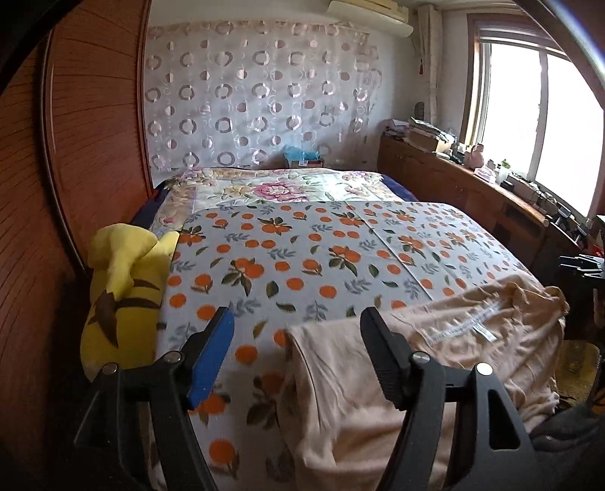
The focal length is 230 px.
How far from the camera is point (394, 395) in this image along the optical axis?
6.3cm

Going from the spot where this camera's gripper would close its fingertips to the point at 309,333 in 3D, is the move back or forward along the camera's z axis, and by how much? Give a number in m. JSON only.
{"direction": "forward", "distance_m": 0.052}

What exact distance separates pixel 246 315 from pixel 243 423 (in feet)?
0.35

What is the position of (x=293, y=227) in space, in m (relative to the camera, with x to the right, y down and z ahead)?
(-0.006, -0.041, 0.363)

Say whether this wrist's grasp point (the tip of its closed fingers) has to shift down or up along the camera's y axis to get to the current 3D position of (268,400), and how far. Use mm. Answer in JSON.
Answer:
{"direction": "down", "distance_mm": 77}

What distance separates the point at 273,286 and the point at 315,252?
86 millimetres

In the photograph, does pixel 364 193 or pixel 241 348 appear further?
pixel 364 193

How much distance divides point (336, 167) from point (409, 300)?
210.4 cm

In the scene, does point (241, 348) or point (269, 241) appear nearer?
point (241, 348)

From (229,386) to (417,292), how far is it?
0.23 meters

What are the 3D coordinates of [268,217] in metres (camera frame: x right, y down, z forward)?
(-0.047, -0.060, 0.384)

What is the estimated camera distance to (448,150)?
1.51 metres

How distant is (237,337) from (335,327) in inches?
3.47

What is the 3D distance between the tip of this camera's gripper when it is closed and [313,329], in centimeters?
6.5

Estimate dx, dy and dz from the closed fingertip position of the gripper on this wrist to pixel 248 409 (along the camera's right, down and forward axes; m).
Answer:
(-0.036, 0.082, 0.015)

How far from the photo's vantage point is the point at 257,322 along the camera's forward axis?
215 millimetres

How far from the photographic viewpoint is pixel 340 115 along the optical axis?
184.6 cm

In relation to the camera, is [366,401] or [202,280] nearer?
[366,401]

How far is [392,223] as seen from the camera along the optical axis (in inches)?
15.78

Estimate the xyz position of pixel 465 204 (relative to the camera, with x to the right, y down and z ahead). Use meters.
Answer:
(1.176, -0.343, 1.299)

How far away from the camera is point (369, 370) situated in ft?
0.56

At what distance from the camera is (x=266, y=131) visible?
1.81 meters

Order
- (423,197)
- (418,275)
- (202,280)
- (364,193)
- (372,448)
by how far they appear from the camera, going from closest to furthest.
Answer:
(372,448)
(202,280)
(418,275)
(364,193)
(423,197)

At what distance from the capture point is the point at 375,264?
11.83 inches

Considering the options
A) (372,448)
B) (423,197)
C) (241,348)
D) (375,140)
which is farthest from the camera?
(375,140)

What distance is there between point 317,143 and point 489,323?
82.00 inches

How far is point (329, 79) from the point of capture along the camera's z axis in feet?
5.31
